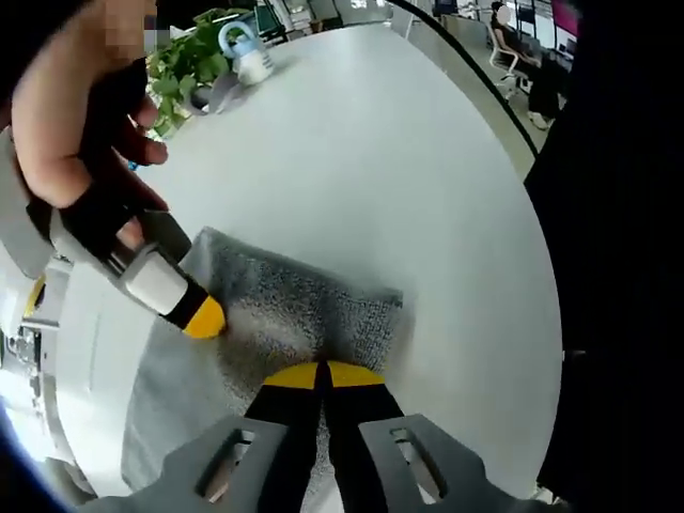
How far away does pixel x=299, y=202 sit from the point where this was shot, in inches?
Roughly 7.4 in from the viewpoint.
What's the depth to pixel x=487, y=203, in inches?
Looks like 5.6 in.
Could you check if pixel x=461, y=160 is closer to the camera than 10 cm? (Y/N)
N
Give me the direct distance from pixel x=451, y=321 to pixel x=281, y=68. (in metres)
Best guess: 0.704 m.
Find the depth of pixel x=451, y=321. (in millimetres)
Roughly 117 mm from the viewpoint.
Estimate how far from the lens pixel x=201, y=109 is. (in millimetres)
Close to 417 mm.
